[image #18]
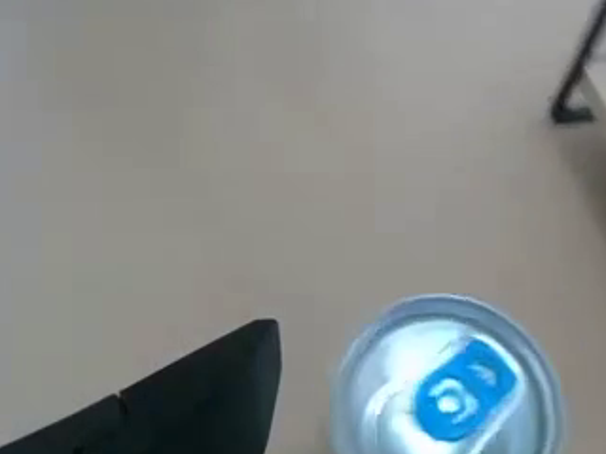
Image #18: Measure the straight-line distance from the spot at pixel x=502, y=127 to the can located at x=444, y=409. approx 10 inches
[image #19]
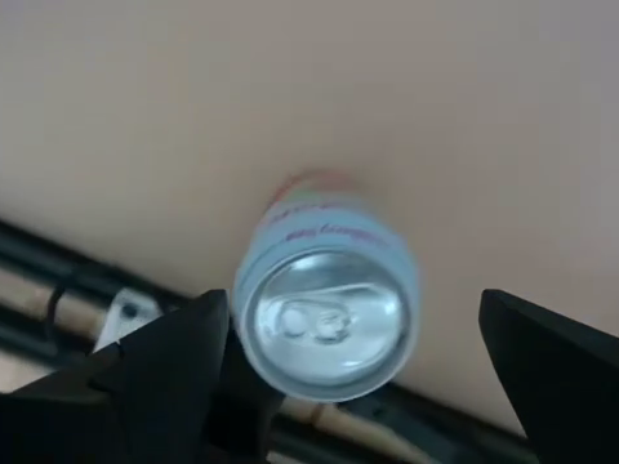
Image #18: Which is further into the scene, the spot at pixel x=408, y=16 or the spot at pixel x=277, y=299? The spot at pixel x=408, y=16 lies farther out.
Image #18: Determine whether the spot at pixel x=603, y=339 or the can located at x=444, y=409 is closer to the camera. The nearer one is the can located at x=444, y=409.
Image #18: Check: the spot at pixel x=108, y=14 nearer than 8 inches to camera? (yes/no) No.
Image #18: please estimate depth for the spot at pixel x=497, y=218 Looks like 12 inches.
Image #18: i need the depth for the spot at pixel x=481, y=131 That's 14 inches.
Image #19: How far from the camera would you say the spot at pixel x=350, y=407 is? Its depth is about 10 inches.
